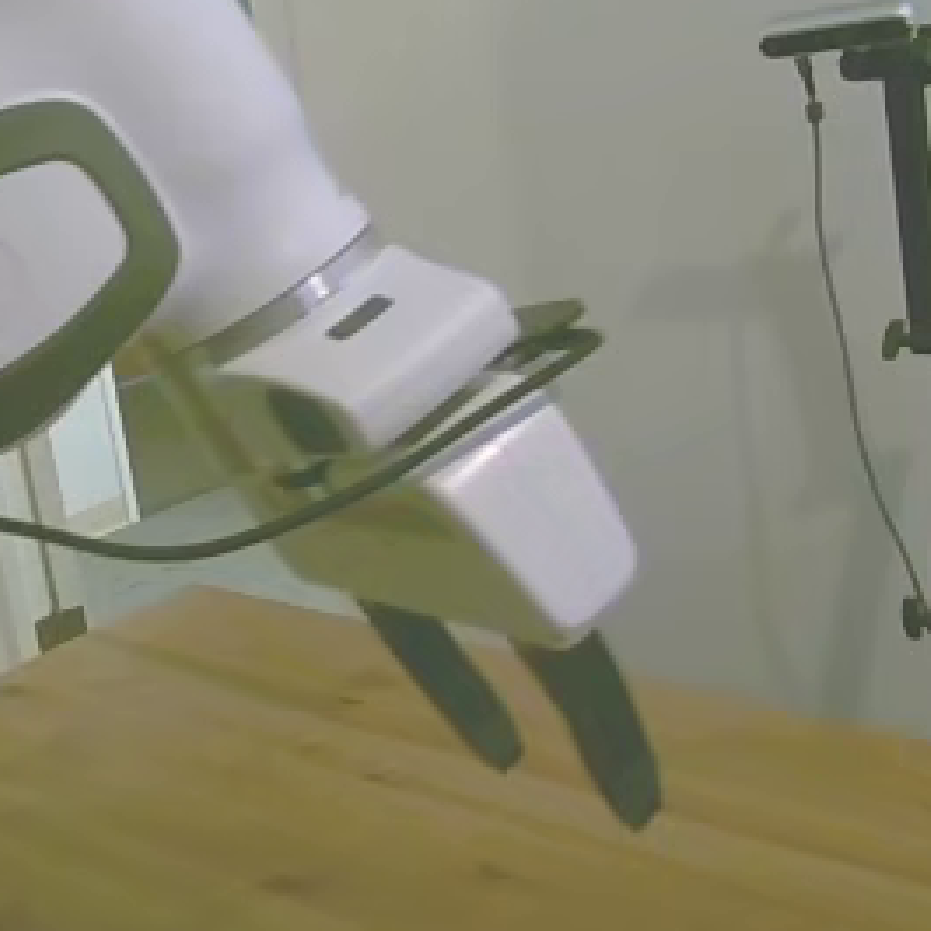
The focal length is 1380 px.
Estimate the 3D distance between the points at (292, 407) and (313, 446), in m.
0.01
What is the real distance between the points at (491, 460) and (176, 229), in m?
0.11
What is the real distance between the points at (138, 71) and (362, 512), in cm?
16.2
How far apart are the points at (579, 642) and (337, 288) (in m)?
0.14
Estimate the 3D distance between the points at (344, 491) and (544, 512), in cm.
9.7
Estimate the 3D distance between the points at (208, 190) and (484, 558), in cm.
13.7
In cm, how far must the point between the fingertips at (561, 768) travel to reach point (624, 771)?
5.2
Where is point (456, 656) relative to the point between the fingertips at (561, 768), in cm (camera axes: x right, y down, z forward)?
-3.9, -3.9, 2.4
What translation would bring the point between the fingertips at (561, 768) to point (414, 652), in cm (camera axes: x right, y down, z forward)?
-5.6, -4.2, 1.4
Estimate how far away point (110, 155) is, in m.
0.39
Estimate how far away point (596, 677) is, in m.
0.46
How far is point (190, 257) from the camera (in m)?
0.41
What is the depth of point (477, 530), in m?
0.40
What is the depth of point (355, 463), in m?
0.42
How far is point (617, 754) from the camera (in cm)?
47.6
